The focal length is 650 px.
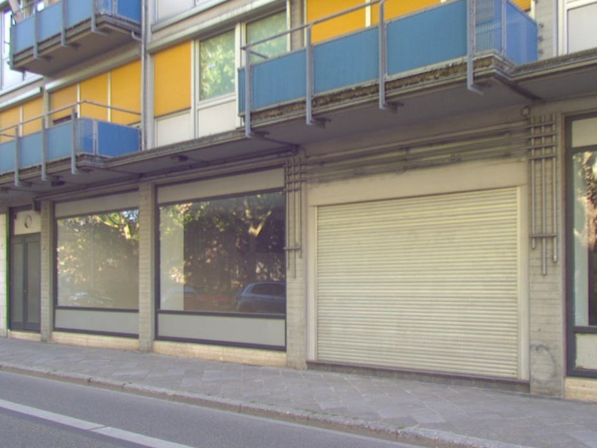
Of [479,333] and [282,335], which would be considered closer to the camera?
[479,333]

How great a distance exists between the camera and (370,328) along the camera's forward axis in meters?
9.68

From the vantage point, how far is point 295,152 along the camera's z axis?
10.5 metres

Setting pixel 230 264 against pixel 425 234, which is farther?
pixel 230 264

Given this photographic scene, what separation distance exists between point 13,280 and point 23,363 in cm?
525

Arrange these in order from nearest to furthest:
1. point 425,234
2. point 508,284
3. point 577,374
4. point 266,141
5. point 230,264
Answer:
point 577,374 < point 508,284 < point 425,234 < point 266,141 < point 230,264

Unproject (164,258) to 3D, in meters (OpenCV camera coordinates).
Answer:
(-2.75, 0.68, 13.20)

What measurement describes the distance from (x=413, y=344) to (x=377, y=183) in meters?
2.37

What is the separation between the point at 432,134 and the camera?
917cm

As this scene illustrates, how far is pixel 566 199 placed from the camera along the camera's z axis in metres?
7.98

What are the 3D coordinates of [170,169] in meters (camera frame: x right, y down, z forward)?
(-2.51, -1.03, 12.73)

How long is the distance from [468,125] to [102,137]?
281 inches

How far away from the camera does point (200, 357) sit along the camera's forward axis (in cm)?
1192

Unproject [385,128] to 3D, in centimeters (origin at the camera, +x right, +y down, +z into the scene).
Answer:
(125, -134, 959)

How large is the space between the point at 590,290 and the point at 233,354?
5.93 metres

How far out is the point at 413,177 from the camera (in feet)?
30.7

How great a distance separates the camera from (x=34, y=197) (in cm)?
1611

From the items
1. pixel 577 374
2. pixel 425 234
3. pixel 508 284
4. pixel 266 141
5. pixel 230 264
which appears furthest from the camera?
pixel 230 264

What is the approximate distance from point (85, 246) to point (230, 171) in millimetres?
6335

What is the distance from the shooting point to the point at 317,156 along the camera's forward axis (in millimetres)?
10487

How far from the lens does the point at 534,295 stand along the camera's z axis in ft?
26.7

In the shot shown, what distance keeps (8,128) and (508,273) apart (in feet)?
36.4

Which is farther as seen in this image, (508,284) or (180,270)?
(180,270)
